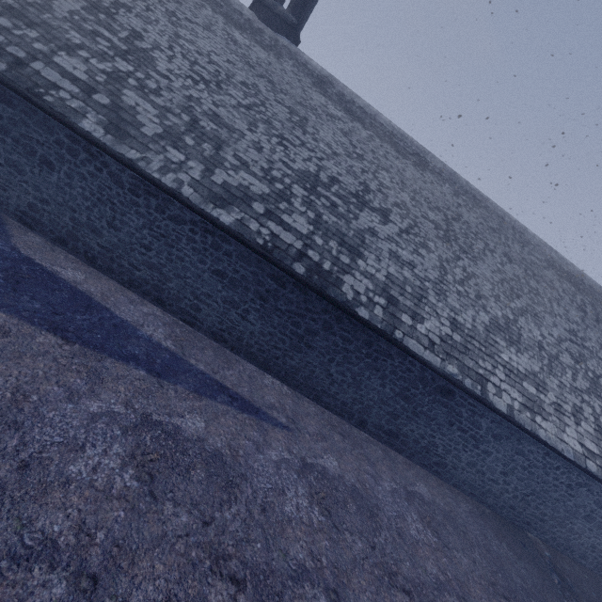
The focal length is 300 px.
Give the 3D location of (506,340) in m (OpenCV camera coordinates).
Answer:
(6.65, 1.26, 9.73)

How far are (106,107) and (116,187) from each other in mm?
1929

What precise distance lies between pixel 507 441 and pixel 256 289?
860 cm

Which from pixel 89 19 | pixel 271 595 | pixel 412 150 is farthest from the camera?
pixel 412 150

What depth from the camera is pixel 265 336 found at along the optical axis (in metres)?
8.20

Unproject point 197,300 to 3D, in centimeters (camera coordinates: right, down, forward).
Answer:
(-275, -1, 797)

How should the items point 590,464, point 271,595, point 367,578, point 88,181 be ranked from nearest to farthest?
point 271,595 < point 367,578 < point 88,181 < point 590,464

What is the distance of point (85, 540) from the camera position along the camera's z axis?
334 cm

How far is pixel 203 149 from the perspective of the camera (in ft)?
26.1

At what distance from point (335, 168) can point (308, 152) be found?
99cm

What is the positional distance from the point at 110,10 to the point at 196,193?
6.57m

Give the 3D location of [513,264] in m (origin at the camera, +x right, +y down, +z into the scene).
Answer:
(8.31, -1.42, 11.79)

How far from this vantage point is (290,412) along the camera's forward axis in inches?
300

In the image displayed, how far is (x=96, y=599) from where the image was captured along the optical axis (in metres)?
3.02

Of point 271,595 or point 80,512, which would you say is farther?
point 271,595

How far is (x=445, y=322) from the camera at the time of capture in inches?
352

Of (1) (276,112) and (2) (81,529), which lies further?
(1) (276,112)

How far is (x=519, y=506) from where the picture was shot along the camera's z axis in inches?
377

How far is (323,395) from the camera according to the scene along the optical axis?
8.66m

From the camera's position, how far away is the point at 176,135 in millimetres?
7758

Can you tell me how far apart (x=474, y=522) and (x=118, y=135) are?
1365cm

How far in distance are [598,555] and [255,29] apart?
22156mm

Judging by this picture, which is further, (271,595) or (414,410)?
(414,410)
